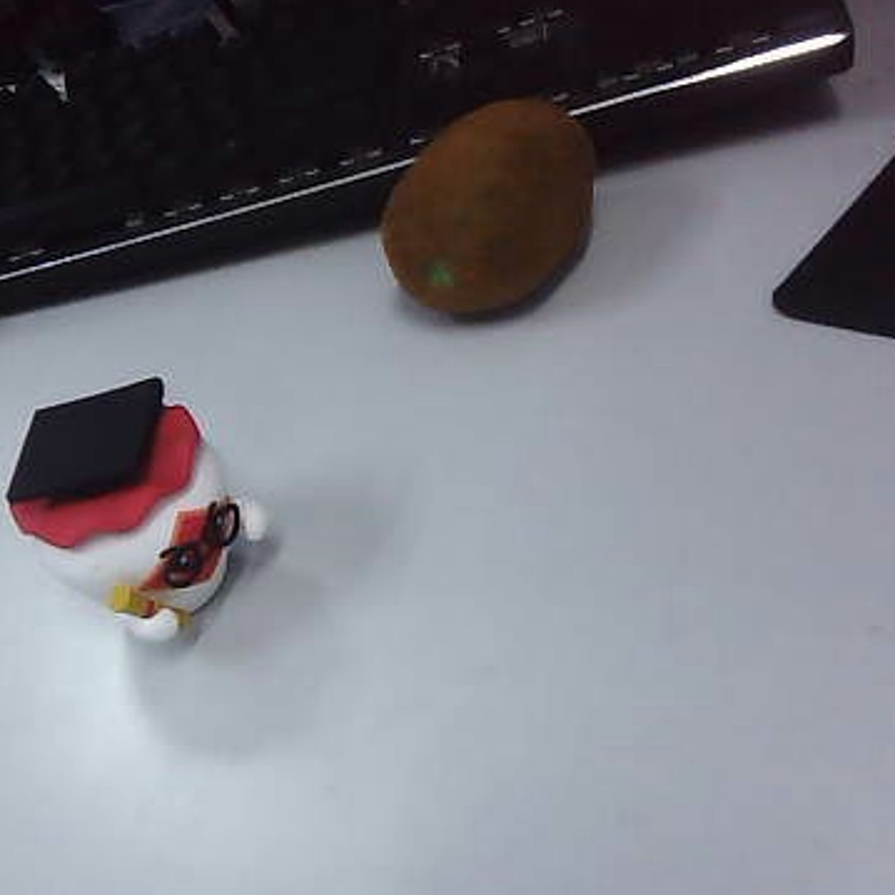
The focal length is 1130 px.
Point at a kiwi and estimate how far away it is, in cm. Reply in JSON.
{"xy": [487, 205], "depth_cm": 32.8}
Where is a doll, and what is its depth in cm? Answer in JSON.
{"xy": [130, 502], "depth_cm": 26.9}
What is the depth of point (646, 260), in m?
0.35
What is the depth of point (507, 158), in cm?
32.8
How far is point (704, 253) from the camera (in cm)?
33.9
